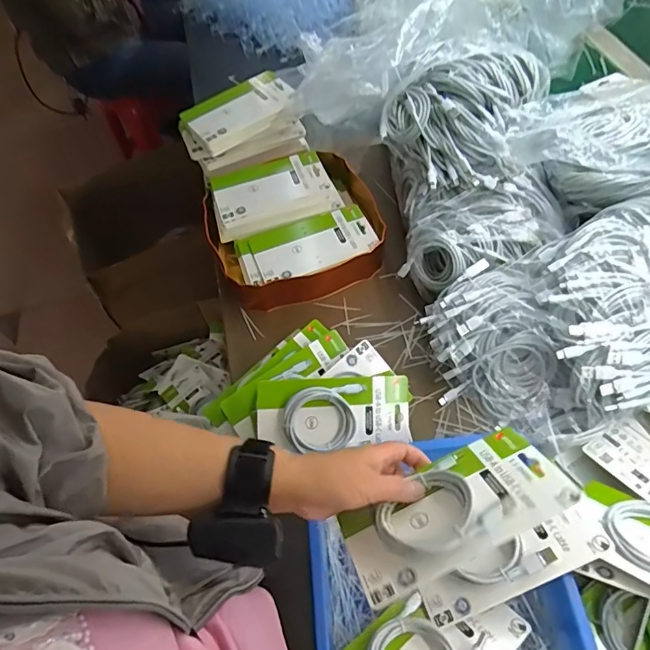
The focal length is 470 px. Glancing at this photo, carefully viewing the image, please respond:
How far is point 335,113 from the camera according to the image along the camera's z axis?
859mm

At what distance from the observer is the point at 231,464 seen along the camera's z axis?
36.5cm

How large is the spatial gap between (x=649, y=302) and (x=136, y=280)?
1.142m

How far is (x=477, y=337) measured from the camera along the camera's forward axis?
0.586 m

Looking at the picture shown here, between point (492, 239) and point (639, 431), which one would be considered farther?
point (492, 239)

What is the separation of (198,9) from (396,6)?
0.579 metres

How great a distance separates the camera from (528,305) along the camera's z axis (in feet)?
1.907

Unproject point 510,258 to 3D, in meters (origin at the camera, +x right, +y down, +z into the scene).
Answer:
(0.242, -0.086, 0.624)

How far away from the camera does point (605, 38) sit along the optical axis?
1.050 meters

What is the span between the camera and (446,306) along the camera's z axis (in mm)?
588

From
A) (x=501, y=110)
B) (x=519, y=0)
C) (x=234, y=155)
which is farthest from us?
(x=519, y=0)

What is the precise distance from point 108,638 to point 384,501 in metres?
0.235

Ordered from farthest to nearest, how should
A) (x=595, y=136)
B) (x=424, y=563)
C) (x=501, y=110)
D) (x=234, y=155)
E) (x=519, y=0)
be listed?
(x=519, y=0)
(x=234, y=155)
(x=501, y=110)
(x=595, y=136)
(x=424, y=563)

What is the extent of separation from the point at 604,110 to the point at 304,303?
1.471 ft

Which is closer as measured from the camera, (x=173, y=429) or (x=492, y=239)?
(x=173, y=429)

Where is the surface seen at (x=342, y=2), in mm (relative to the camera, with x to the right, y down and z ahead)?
(41, -757, 1124)

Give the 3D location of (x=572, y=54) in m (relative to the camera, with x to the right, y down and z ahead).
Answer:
(0.516, -0.565, 1.003)

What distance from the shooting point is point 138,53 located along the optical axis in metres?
1.412

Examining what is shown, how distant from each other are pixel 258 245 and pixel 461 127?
0.328 m

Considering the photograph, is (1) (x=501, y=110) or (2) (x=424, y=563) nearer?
(2) (x=424, y=563)

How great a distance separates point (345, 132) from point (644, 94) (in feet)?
1.507

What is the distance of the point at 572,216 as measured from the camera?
668mm

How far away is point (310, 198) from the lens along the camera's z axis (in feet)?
2.476
